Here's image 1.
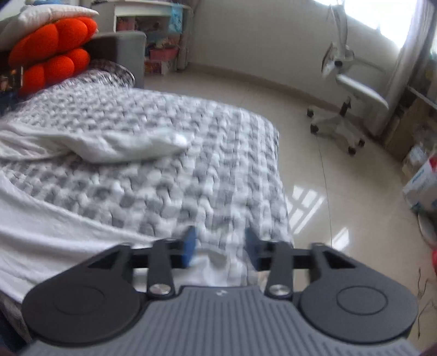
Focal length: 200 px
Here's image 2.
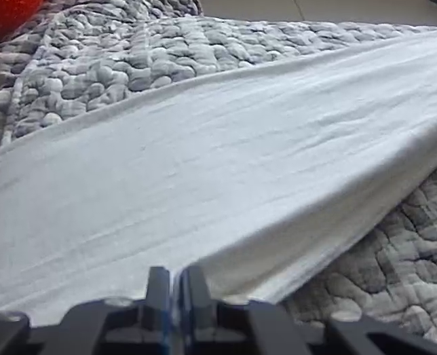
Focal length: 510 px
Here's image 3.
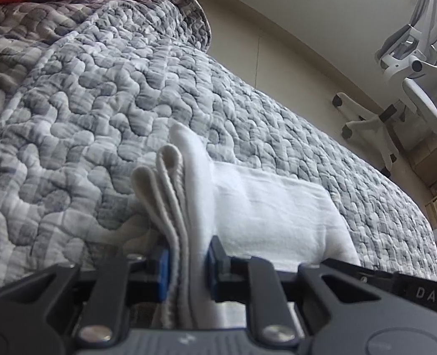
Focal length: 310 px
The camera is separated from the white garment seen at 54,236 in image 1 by 149 millimetres.
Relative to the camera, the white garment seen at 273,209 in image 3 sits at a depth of 204 millimetres.
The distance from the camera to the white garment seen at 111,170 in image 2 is 260 millimetres.
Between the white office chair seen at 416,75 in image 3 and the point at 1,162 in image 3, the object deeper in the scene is the white office chair seen at 416,75 in image 3.
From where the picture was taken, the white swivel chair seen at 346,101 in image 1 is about 1210 millimetres away.
